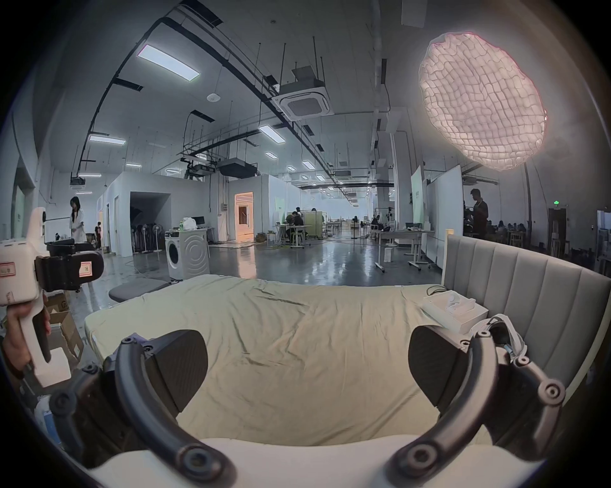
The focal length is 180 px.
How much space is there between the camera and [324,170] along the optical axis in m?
7.51

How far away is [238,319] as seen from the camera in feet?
2.47

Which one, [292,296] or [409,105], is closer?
[292,296]

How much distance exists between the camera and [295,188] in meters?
7.87

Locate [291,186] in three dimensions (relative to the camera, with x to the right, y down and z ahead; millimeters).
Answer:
(-648, -2599, 7827)

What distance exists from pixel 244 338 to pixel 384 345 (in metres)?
0.52

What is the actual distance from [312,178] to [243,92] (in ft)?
15.19

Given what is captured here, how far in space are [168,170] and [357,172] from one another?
8.68 m

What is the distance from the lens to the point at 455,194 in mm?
2148

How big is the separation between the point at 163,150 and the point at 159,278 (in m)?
7.26

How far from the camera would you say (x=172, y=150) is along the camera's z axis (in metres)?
6.13

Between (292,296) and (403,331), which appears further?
(292,296)

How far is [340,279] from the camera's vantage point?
2.90 meters

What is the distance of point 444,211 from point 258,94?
169.58 inches

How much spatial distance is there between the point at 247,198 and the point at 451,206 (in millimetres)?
7685

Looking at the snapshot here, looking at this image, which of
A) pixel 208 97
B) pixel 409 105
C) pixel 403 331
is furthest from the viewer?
pixel 409 105

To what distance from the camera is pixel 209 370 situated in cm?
42.0

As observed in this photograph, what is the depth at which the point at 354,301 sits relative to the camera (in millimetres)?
941

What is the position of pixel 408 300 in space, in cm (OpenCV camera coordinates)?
(58.0, 31.5, 88.4)

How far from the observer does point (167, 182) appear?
5683 millimetres

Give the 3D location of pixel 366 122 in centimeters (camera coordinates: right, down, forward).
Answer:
(242.3, -483.2, 587.1)

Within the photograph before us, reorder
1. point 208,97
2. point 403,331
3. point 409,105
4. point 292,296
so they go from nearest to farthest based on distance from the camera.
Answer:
point 403,331 → point 292,296 → point 208,97 → point 409,105

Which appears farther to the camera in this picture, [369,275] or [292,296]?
[369,275]
